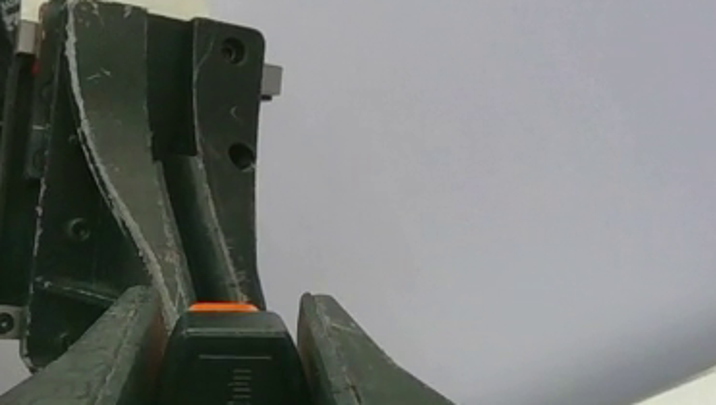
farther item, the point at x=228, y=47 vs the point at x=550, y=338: point at x=550, y=338
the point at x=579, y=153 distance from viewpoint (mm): 855
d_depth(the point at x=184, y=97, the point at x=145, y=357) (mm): 100
